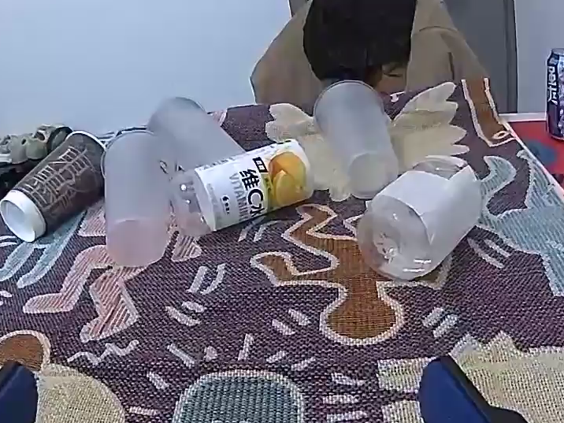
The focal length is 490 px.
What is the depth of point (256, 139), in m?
0.649
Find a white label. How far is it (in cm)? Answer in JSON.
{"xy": [258, 182], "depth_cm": 44.5}
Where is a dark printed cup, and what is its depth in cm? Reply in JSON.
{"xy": [66, 182], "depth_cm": 53.9}
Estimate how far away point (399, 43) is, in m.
0.966
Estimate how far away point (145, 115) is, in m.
2.028
